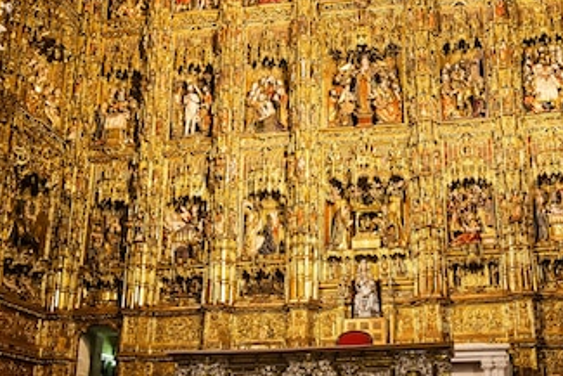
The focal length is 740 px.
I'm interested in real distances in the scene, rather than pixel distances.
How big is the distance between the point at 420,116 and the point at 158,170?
508cm

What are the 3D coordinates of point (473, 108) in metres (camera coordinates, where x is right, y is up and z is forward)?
(3.59, 1.49, 13.67)

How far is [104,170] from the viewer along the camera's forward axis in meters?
15.0

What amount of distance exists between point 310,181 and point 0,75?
542cm

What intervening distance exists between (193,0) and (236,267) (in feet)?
18.9

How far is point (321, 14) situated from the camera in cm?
1492

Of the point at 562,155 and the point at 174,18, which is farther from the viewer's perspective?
the point at 174,18

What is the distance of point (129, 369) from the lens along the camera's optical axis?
43.9 ft

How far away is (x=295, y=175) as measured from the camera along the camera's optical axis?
13834 mm

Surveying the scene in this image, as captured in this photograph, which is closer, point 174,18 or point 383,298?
point 383,298

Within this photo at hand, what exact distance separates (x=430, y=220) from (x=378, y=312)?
239 centimetres

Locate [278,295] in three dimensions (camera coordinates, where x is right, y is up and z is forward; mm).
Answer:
(-51, -1953, 13493)

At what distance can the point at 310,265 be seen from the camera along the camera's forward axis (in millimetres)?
13324

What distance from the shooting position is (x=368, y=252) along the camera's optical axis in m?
13.3

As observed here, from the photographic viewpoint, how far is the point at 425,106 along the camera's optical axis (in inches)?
539

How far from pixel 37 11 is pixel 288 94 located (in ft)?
15.7

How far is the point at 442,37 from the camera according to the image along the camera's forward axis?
1425 cm

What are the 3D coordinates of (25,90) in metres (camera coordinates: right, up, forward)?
(-4.43, 1.67, 13.66)

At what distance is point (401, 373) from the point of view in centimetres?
783

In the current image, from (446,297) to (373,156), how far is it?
3.01 metres
